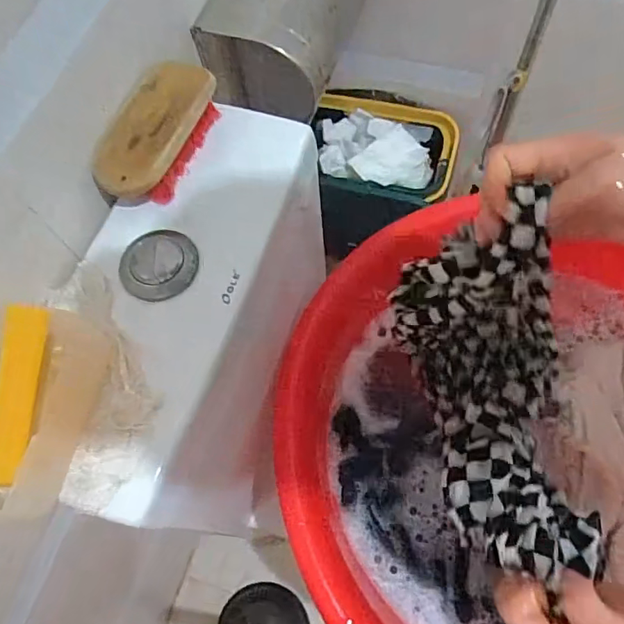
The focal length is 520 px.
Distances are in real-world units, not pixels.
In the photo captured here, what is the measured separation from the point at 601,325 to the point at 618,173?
1.195 feet

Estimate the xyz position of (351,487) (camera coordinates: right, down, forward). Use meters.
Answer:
(0.041, 0.181, 0.532)

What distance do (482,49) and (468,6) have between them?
10.4cm

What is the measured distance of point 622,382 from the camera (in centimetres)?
56.6

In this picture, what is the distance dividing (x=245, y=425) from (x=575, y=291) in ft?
1.342

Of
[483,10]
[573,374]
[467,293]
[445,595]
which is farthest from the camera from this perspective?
[483,10]

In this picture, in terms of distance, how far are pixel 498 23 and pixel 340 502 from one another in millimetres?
774

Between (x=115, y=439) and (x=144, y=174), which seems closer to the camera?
(x=115, y=439)

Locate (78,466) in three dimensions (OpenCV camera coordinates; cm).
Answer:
(-14.9, 9.9, 32.9)

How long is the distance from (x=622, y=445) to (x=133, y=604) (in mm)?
809

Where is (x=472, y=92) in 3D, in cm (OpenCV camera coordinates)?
(25.2, -34.5, 80.9)

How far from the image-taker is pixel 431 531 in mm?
518

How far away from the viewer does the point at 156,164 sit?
0.387 meters

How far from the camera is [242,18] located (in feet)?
1.585

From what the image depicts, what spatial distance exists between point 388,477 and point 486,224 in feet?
1.060

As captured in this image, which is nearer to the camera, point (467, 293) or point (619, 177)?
point (619, 177)

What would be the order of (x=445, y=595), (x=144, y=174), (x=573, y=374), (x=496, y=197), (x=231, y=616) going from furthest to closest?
(x=231, y=616) → (x=573, y=374) → (x=445, y=595) → (x=144, y=174) → (x=496, y=197)

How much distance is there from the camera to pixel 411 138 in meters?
0.740

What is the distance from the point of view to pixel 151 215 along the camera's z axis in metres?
0.405

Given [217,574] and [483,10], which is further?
[217,574]

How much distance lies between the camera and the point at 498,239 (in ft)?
1.017

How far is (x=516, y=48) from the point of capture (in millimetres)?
885

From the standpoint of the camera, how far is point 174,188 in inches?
15.97
